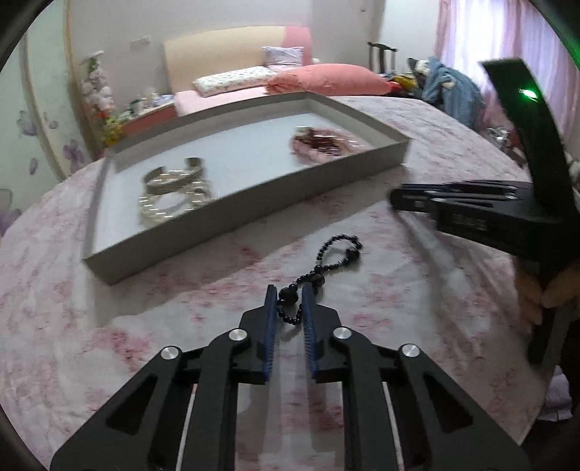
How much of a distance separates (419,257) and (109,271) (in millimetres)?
226

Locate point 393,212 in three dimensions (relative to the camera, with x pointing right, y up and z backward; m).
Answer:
(0.089, 0.020, -0.177)

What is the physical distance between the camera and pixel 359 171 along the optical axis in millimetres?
192

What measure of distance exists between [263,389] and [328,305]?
0.061 meters

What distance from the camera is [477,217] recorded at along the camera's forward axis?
82 mm

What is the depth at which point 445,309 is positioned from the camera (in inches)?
4.68

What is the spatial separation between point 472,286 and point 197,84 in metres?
2.097

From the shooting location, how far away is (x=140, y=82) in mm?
1297

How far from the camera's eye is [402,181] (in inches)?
8.17

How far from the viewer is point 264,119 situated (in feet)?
0.973

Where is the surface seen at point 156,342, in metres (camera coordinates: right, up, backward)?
(-0.079, -0.064, -0.105)

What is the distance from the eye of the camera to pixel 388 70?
1.918 m

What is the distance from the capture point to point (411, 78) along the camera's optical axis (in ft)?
5.200

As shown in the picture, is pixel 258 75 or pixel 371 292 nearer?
pixel 371 292

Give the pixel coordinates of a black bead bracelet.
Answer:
(326, 265)

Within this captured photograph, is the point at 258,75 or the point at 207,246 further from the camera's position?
the point at 258,75

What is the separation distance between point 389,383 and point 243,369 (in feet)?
0.171

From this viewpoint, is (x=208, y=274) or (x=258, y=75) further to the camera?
(x=258, y=75)
